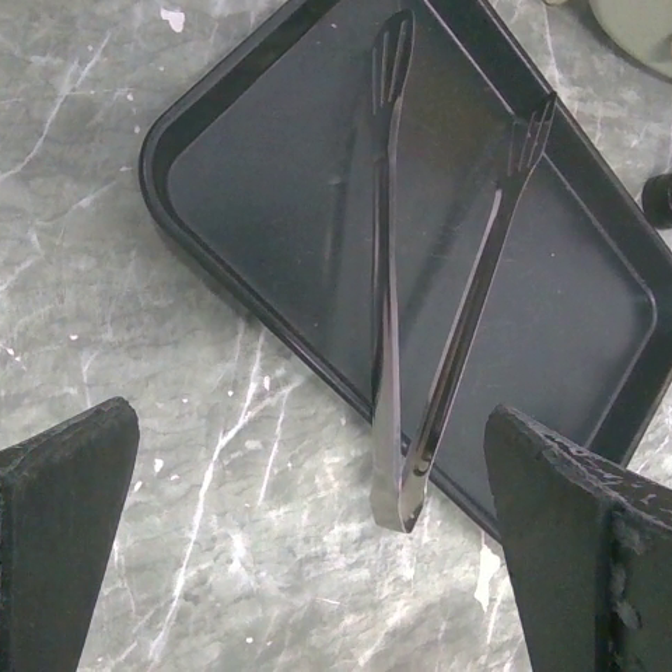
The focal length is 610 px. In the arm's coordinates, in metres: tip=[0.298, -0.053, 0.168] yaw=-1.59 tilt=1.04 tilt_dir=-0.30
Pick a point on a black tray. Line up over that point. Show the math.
Black tray: at (254, 153)
Spot straight below the gripper: (179, 401)
Gap right in the image ≈ 0.034 m
Gap up in the image ≈ 0.130 m
Image right, in the arm's axes = (cos(yaw), sin(yaw)) = (cos(-1.59), sin(-1.59)) = (-0.019, -1.000)
Image up, in the arm's axes = (-sin(yaw), cos(yaw)) = (1.000, -0.019)
Move = gap right × image right + gap up × image up = 0.034 × (-0.019, -1.000) + 0.130 × (1.000, -0.019) = (0.129, -0.036) m
New position = tip + move = (0.298, -0.053) + (0.129, -0.036) = (0.427, -0.089) m
Length of the move = √(0.129² + (-0.036)²) = 0.134 m
Lined up to begin with (within 0.02 m)? 0.134 ≥ 0.02, so no
